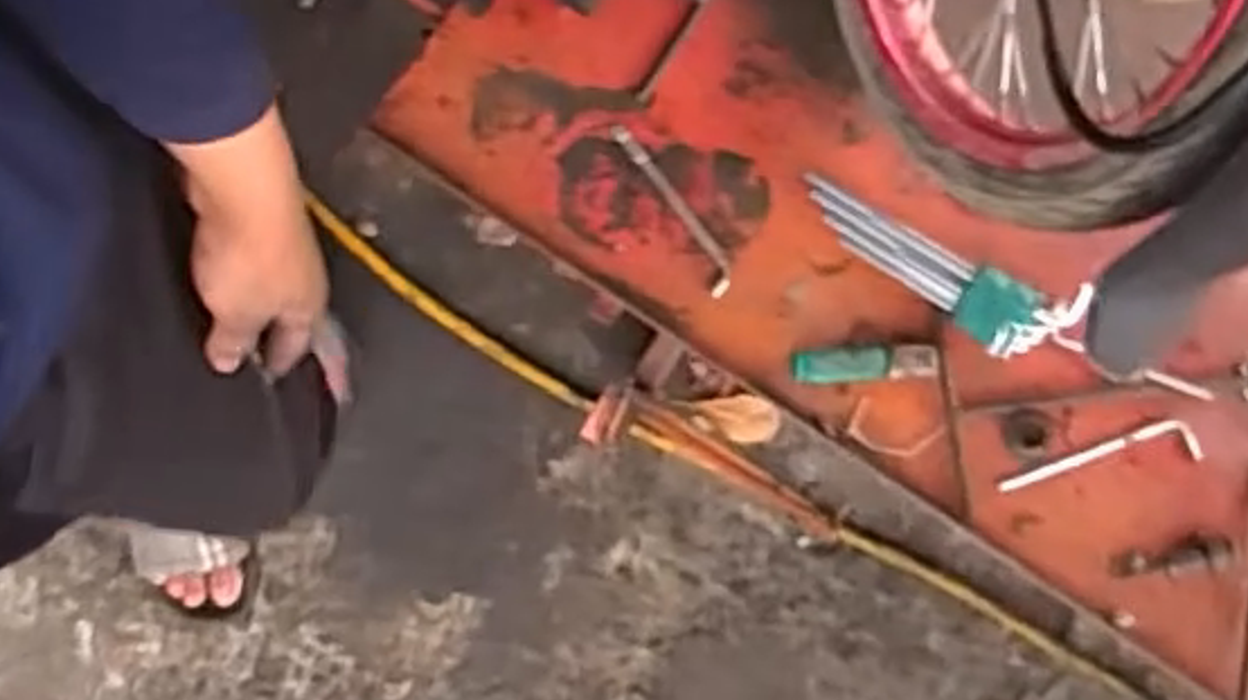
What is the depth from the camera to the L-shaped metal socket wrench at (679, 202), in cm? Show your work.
Opposite edges: (623, 126), (730, 289)
Actual size parallel to the image plane ≈ 15.2 cm
Size in the image = √((730 - 623)² + (289 - 126)²) = 195 px
Focal length ≈ 1310 px
Distance = focal length · actual size / size in the image = 1310 · 15.2 / 195 = 102.1 cm
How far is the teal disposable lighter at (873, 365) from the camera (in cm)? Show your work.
Opposite edges: (788, 368), (938, 360)
Actual size parallel to the image plane ≈ 11.3 cm
Size in the image = √((938 - 788)² + (368 - 360)²) = 150 px
Distance = focal length · actual size / size in the image = 1310 · 11.3 / 150 = 98.7 cm
